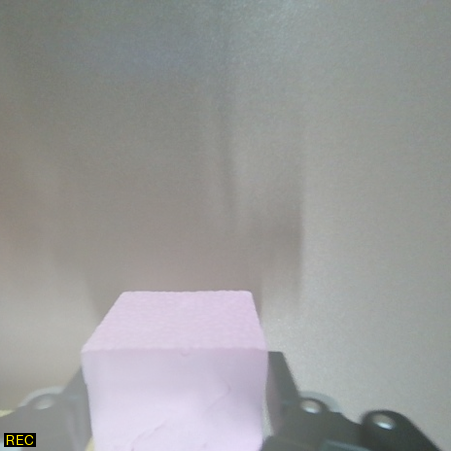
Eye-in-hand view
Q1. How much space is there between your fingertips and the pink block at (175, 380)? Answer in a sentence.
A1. The distance separating the pink block at (175, 380) from the fingertips is 49mm.

